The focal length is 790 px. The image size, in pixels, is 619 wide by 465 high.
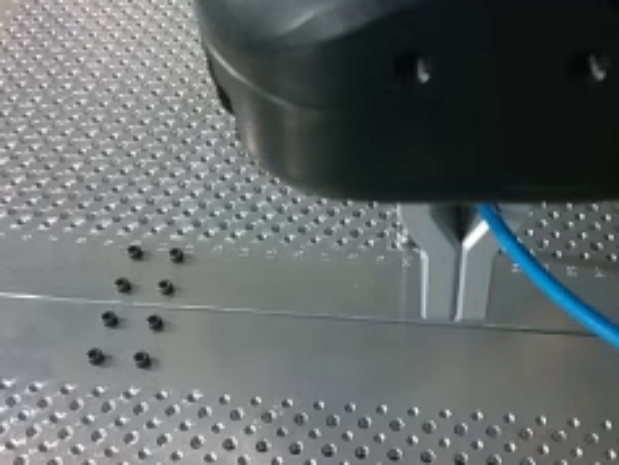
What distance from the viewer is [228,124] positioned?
688mm

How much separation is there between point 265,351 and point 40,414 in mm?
141

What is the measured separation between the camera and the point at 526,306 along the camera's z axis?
53.8cm

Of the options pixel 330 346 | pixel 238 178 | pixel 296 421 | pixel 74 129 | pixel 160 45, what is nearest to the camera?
pixel 296 421

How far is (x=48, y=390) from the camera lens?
1.704 feet

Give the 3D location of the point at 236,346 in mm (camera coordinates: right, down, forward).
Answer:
(-48, 76, 533)

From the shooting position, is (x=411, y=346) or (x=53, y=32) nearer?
(x=411, y=346)

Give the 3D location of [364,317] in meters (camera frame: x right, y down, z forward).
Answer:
(0.037, 0.058, 0.540)

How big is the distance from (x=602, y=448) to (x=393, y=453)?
127 mm

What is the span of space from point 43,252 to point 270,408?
0.715 feet

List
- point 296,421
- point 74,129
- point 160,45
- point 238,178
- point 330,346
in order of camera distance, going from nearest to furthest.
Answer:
point 296,421 → point 330,346 → point 238,178 → point 74,129 → point 160,45

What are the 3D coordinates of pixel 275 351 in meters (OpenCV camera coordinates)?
(-0.022, 0.079, 0.527)

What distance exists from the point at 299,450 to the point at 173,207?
229mm

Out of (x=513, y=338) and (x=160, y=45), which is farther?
(x=160, y=45)

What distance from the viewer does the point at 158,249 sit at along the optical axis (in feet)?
1.952

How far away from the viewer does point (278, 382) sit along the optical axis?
51.1 centimetres

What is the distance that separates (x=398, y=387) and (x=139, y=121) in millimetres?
338

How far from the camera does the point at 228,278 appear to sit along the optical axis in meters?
0.573

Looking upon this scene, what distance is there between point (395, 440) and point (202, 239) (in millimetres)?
218

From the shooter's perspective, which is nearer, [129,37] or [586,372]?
[586,372]

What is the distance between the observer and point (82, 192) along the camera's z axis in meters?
0.641

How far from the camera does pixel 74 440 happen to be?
1.618 ft

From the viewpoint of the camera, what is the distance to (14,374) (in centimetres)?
53.0
